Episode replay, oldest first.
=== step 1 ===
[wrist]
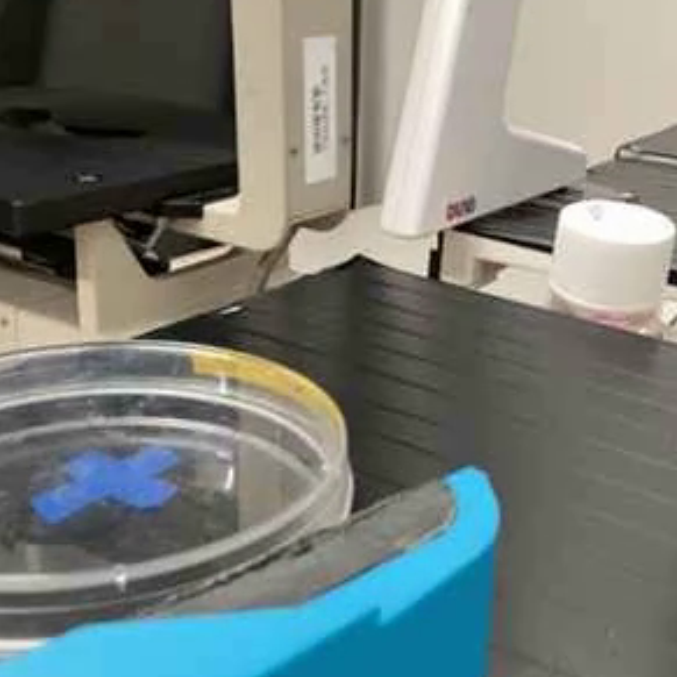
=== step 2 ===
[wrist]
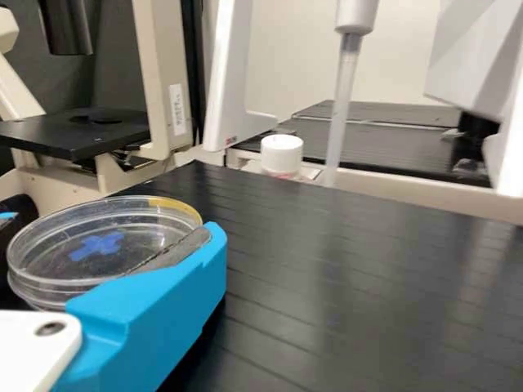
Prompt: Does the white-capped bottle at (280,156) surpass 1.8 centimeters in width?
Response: Yes.

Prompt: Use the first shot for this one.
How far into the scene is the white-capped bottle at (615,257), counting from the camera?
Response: Depth: 35.5 centimeters.

